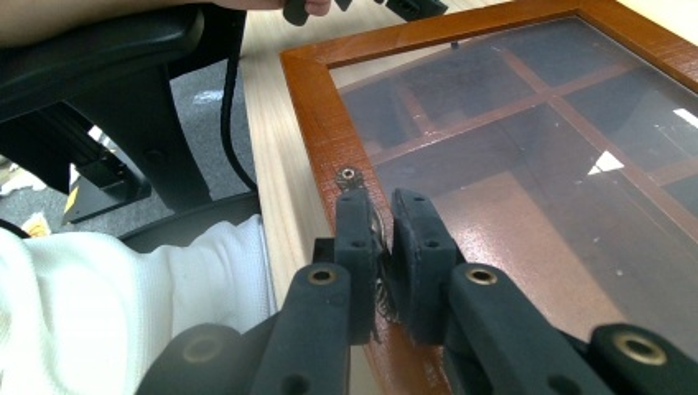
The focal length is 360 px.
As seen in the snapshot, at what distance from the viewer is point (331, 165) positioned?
0.166 meters

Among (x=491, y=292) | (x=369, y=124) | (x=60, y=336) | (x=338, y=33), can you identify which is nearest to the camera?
(x=491, y=292)

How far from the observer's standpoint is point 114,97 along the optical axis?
34.5 cm

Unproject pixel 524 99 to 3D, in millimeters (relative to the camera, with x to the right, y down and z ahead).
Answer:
(99, -55, 200)

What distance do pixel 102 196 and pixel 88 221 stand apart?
0.341ft

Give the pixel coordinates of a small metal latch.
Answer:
(379,236)

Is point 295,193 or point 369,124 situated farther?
point 295,193

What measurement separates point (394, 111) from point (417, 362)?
142mm

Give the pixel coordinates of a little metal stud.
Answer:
(348, 175)

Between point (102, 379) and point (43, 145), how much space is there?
47.01 inches

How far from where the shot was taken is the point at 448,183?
17.4cm

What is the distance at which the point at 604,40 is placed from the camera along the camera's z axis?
8.63 inches

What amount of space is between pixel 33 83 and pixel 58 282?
0.168 meters

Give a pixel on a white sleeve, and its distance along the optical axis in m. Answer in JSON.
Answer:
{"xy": [124, 313], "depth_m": 0.264}

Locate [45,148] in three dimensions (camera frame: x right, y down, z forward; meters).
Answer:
(-0.939, -0.149, 1.099)

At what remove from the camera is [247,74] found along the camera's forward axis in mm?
358

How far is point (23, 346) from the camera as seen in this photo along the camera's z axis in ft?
0.741

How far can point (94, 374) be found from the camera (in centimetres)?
23.5

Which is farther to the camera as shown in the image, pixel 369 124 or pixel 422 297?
pixel 369 124

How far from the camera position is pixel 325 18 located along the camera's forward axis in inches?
15.28
